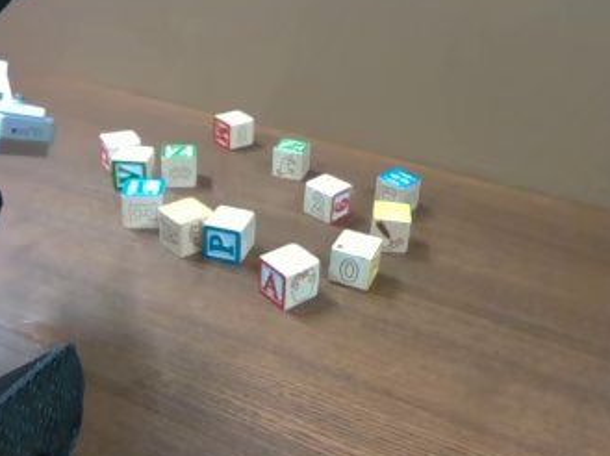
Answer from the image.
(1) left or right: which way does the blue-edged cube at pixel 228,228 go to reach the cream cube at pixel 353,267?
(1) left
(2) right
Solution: 2
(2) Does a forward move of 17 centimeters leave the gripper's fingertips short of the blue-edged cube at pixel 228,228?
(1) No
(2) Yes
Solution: 2
